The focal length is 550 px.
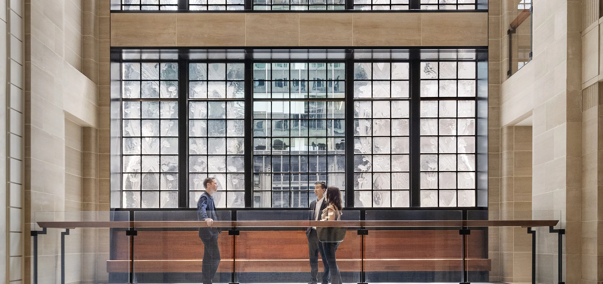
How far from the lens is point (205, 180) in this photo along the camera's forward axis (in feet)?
29.0

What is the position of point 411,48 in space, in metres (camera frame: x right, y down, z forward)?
(2.31, -1.96, 11.60)

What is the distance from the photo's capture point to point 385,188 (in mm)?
12023

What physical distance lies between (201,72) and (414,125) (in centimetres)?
483

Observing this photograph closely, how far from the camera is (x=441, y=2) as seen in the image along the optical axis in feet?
39.7

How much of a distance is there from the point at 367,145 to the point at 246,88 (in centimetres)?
292

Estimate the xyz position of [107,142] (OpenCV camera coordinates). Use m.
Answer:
(-4.06, 0.01, 11.63)

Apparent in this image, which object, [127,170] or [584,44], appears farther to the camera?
[127,170]

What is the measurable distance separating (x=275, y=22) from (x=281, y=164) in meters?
3.03

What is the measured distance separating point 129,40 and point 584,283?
9.49 meters

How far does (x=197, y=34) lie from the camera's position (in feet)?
38.0

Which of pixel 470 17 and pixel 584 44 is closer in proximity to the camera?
pixel 584 44

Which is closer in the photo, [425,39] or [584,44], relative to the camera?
[584,44]

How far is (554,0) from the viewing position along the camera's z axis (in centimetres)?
880

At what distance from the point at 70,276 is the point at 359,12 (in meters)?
7.48

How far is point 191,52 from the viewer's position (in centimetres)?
1179

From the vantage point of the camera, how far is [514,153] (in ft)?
37.0

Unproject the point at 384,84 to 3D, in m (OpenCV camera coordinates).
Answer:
(1.82, -1.28, 12.23)

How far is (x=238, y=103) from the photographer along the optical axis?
12.1 meters

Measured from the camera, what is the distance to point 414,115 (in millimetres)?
12047

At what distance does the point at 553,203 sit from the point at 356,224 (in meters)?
3.17
